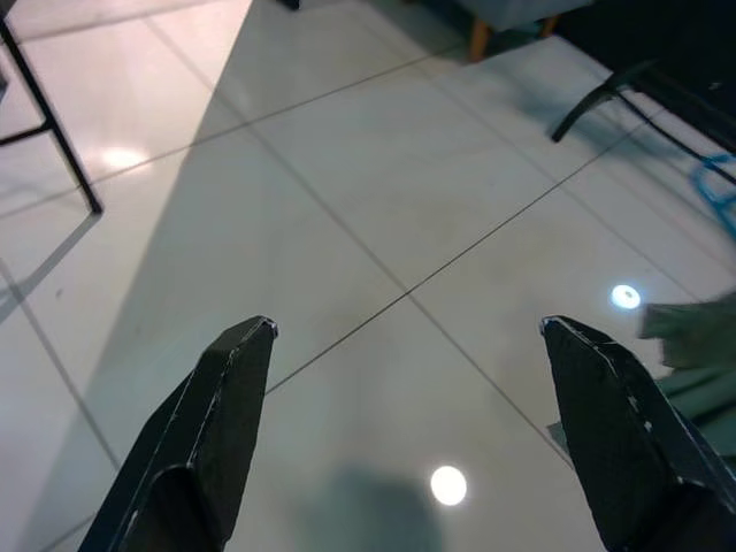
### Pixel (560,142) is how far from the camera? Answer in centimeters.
126.1 centimeters or so.

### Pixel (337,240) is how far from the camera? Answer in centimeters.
92.8 centimeters or so.

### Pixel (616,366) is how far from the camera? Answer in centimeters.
8.3 centimeters or so.

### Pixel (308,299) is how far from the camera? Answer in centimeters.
85.4 centimeters or so.

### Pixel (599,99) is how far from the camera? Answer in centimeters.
121.2 centimeters or so.

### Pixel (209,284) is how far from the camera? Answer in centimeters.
83.2 centimeters or so.

